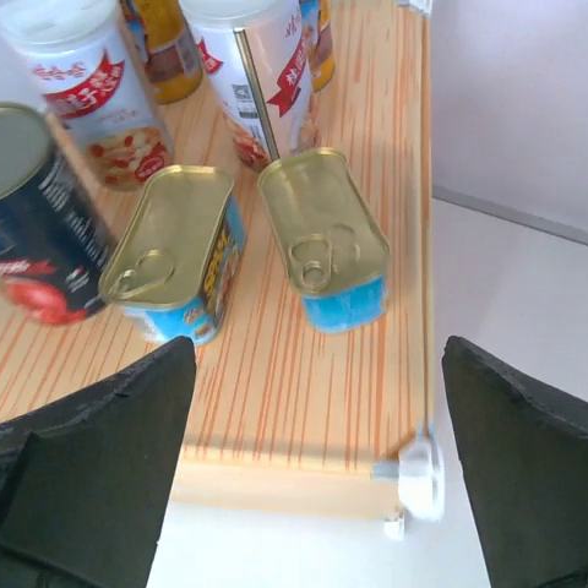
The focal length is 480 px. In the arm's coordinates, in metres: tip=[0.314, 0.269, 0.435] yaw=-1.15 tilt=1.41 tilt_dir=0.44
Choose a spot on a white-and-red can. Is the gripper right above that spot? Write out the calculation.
White-and-red can: at (249, 39)
Going straight down, the gripper lands at: (335, 432)
Offset right in the picture ≈ -0.040 m
Offset up in the picture ≈ 0.191 m
Picture right, in the arm's axes = (cos(yaw), sin(yaw)) = (cos(-1.15), sin(-1.15)) = (0.408, -0.913)
Picture up, in the arm's axes = (-sin(yaw), cos(yaw)) = (0.913, 0.408)
Move = offset right × picture right + offset up × picture up = -0.040 × (0.408, -0.913) + 0.191 × (0.913, 0.408) = (0.158, 0.114) m
Goal = tip + move = (0.314, 0.269) + (0.158, 0.114) = (0.472, 0.383) m
Distance to move = √(0.158² + 0.114²) = 0.195 m
Lined up (within 0.02 m)? 0.195 ≥ 0.02, so no
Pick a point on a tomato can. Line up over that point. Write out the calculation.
Tomato can: at (11, 207)
Going straight down, the gripper lands at: (335, 432)
Offset right in the picture ≈ -0.144 m
Offset up in the picture ≈ 0.084 m
Picture right, in the arm's axes = (cos(yaw), sin(yaw)) = (cos(-1.15), sin(-1.15)) = (0.408, -0.913)
Picture up, in the arm's axes = (-sin(yaw), cos(yaw)) = (0.913, 0.408)
Move = offset right × picture right + offset up × picture up = -0.144 × (0.408, -0.913) + 0.084 × (0.913, 0.408) = (0.018, 0.166) m
Goal = tip + move = (0.314, 0.269) + (0.018, 0.166) = (0.332, 0.435) m
Distance to move = √(0.018² + 0.166²) = 0.167 m
Lined up to begin with (within 0.02 m)? 0.167 ≥ 0.02, so no
